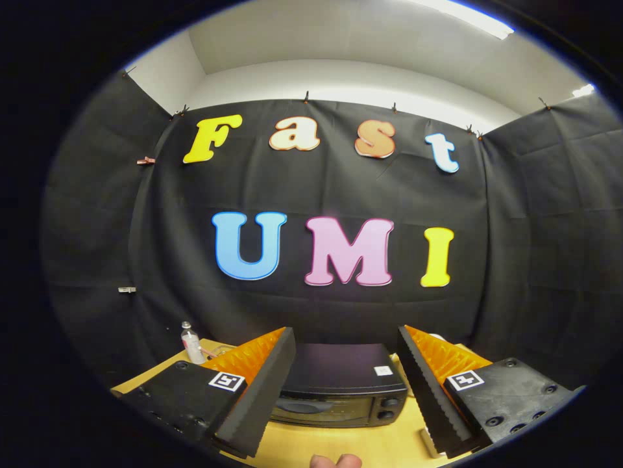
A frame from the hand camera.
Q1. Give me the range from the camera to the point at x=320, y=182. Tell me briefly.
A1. Close to 87.2 centimeters.

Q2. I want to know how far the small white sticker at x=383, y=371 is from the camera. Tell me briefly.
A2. The camera is 31.1 centimeters from the small white sticker at x=383, y=371.

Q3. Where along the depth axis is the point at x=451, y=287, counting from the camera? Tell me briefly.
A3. Somewhere near 80.8 centimeters.

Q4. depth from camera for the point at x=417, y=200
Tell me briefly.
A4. It's 86.9 centimeters away.

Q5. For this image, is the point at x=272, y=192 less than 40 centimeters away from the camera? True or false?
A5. False.

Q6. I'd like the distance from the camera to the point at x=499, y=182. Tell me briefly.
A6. That's 81.2 centimeters.

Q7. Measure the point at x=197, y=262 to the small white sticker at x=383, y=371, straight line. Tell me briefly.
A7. I'd say 80.6 centimeters.

